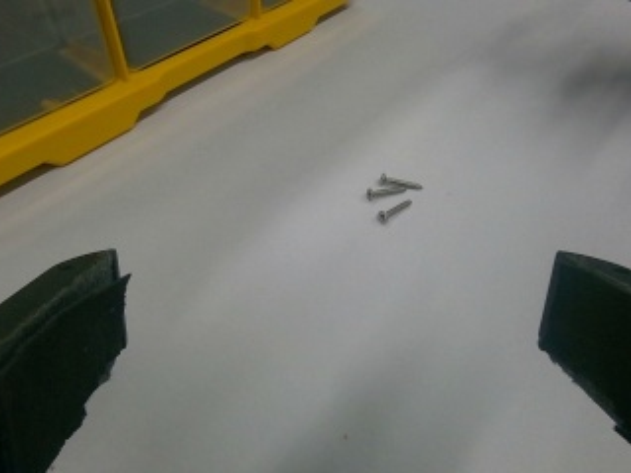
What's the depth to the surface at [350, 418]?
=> 160 mm
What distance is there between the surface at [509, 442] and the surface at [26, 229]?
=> 234 mm
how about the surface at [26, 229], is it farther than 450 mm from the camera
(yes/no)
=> no
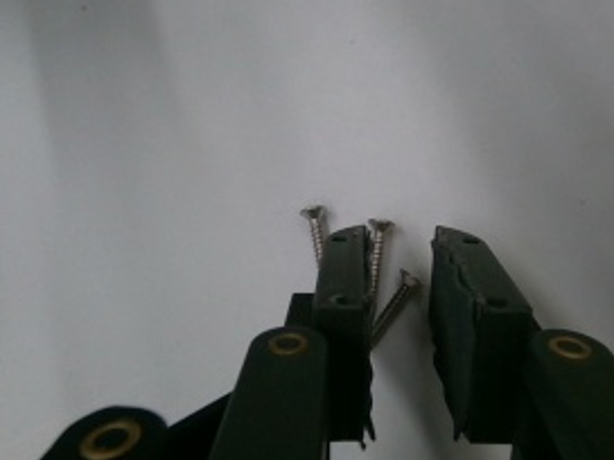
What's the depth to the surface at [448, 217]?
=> 123 mm
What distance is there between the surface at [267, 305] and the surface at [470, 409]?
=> 66 mm
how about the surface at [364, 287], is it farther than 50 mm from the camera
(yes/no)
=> yes
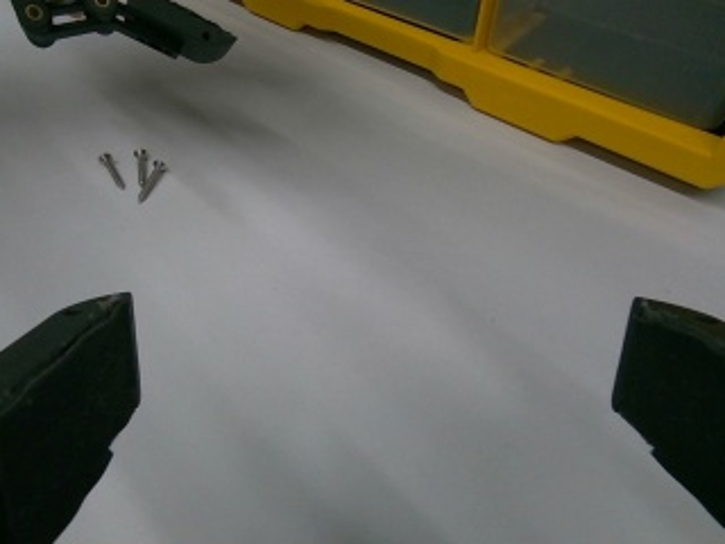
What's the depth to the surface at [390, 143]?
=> 255 mm
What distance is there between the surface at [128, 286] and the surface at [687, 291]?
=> 221 mm
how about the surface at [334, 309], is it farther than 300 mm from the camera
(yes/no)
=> no
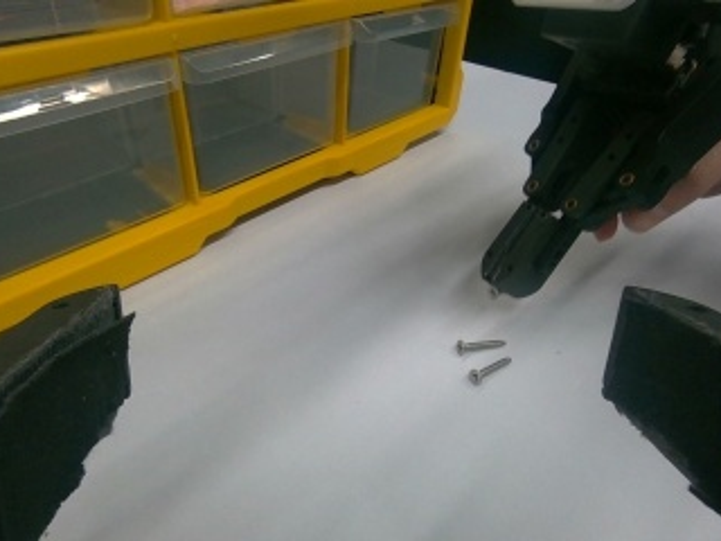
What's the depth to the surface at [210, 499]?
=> 167 mm
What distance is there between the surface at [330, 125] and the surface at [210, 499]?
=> 247 mm
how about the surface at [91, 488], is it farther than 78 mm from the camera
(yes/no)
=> yes
